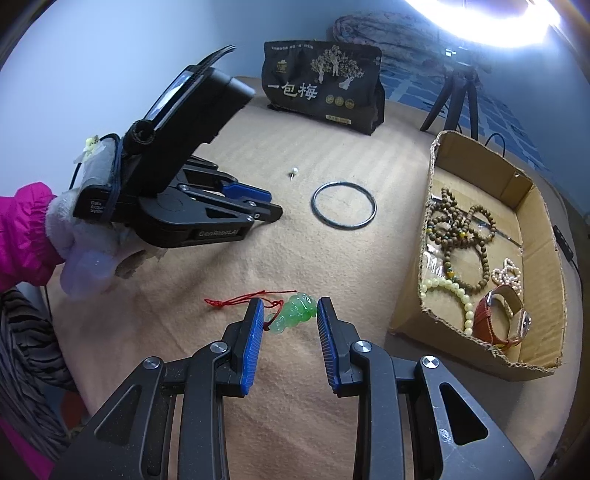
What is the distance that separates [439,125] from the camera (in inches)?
13.82

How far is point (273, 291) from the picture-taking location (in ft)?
0.612

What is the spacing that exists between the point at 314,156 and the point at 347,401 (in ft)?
0.920

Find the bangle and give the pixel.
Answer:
(344, 226)

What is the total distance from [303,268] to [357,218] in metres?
0.079

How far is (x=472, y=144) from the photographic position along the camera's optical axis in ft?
0.671

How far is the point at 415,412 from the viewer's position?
55 millimetres

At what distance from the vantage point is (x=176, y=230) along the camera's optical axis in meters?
0.112

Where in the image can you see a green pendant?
[295, 312]

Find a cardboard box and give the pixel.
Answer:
(516, 177)

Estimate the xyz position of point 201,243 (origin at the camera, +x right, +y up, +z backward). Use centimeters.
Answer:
(-5.6, 0.1, -13.5)

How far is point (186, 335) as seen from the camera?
0.169m

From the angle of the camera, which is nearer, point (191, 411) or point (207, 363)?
point (191, 411)

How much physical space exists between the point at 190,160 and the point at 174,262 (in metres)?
0.103

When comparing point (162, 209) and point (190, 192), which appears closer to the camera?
point (162, 209)

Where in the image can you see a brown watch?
[494, 314]

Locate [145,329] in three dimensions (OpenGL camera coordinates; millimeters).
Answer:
(-138, -80, -172)

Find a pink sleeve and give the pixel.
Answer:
[22,236]

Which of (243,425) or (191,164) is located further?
(191,164)

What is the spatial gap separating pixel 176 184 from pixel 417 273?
163 mm

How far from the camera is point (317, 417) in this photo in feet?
0.417

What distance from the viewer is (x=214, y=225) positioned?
0.435ft
